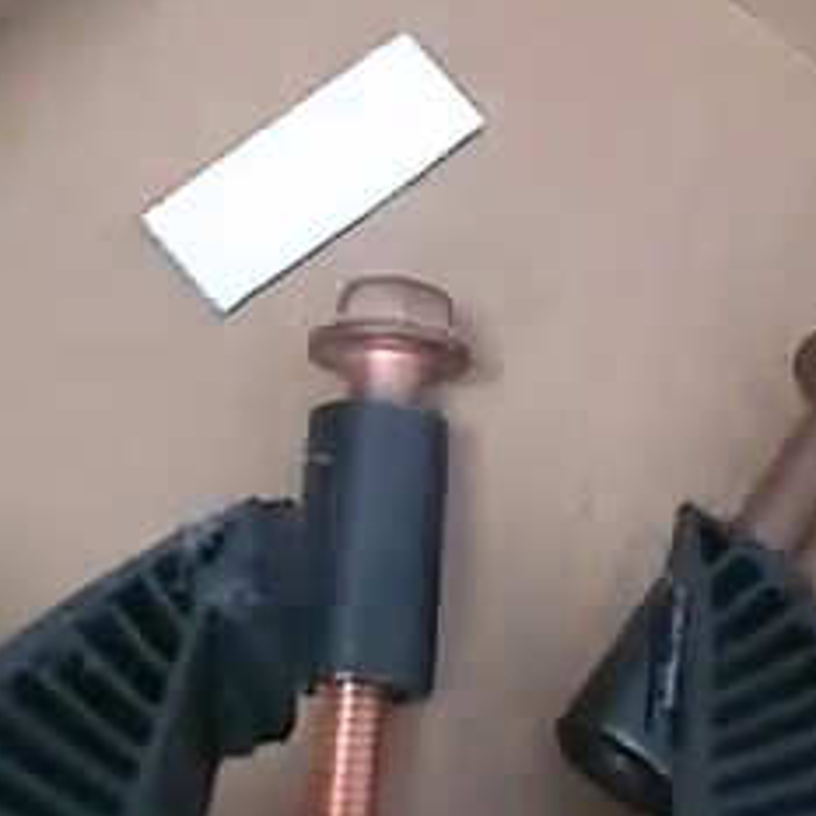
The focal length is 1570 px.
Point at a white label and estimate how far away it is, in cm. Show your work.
Position in the image: (316, 173)
Edge pixels: (277, 119), (352, 225)
Size in the image = √((352 - 277)² + (225 - 119)²) = 130 px
True size ≈ 1.8 cm
Distance = focal length · true size / size in the image = 1570 · 1.8 / 130 = 21.7 cm
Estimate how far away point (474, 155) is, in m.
0.226
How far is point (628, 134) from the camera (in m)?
0.236
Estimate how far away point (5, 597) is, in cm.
18.5
